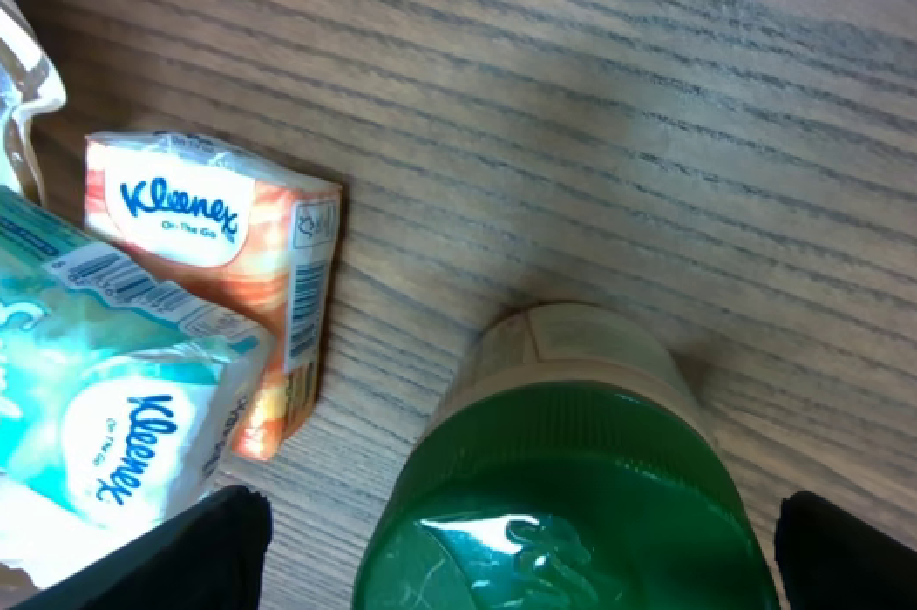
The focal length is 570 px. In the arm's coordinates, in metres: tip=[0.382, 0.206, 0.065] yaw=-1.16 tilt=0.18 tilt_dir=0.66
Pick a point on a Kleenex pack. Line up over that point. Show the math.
Kleenex pack: at (208, 225)
Spot straight below the gripper: (532, 518)
Gap right in the picture ≈ -0.081 m
Gap up in the picture ≈ 0.043 m
Picture right, in the arm's axes = (cos(yaw), sin(yaw)) = (cos(-1.16), sin(-1.16)) = (0.399, -0.917)
Picture up, in the arm's axes = (-sin(yaw), cos(yaw)) = (0.917, 0.399)
Move = gap right × picture right + gap up × picture up = -0.081 × (0.399, -0.917) + 0.043 × (0.917, 0.399) = (0.007, 0.091) m
New position = tip + move = (0.382, 0.206) + (0.007, 0.091) = (0.389, 0.297) m
Distance to move = √(0.007² + 0.091²) = 0.091 m
Lined up already (within 0.02 m)? 0.091 ≥ 0.02, so no
